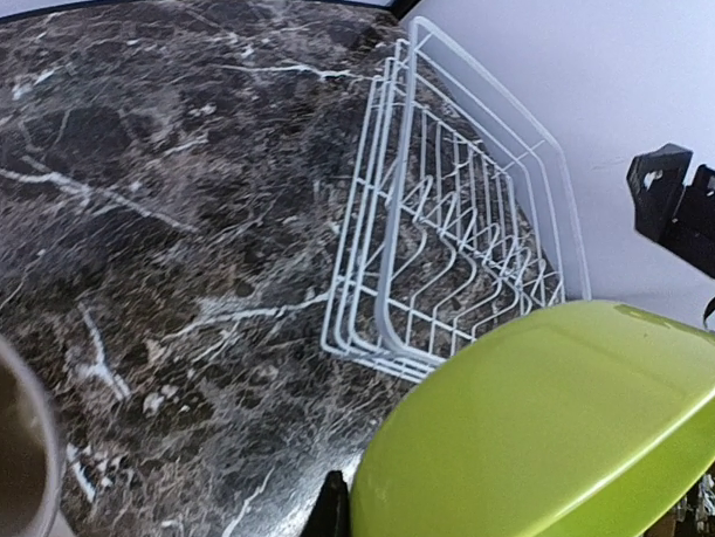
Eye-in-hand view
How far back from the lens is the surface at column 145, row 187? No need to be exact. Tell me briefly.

Somewhere near 27 centimetres.

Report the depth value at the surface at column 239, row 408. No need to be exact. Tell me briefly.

It's 27 centimetres away.

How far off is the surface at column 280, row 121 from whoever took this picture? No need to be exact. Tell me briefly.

That's 38 centimetres.

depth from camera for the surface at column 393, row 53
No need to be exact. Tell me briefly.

Roughly 57 centimetres.

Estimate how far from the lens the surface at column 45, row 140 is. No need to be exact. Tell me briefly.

23 centimetres.

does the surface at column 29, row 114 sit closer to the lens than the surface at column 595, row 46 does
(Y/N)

Y

